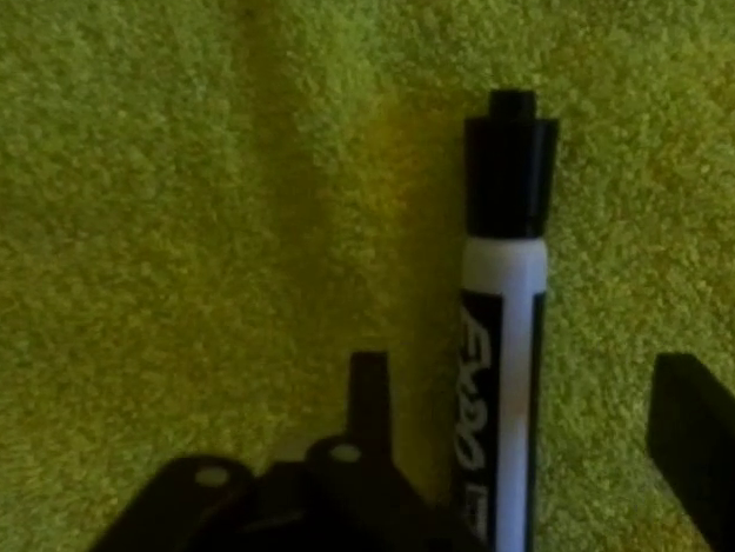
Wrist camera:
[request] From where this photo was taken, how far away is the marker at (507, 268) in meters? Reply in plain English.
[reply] Approximately 0.169 metres.
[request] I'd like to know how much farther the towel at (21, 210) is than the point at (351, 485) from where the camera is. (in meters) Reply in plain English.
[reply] That's about 0.065 metres.
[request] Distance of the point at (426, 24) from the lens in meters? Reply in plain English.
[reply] Roughly 0.174 metres from the viewpoint.
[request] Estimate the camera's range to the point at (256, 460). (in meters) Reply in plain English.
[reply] Somewhere near 0.190 metres.
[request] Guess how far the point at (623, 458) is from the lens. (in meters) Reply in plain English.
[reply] It's 0.188 metres away.
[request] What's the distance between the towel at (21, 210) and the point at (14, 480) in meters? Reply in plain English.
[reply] Approximately 0.061 metres.
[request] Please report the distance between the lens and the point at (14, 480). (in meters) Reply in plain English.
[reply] The point at (14, 480) sits about 0.192 metres away.
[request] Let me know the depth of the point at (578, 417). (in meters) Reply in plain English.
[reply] Approximately 0.187 metres.
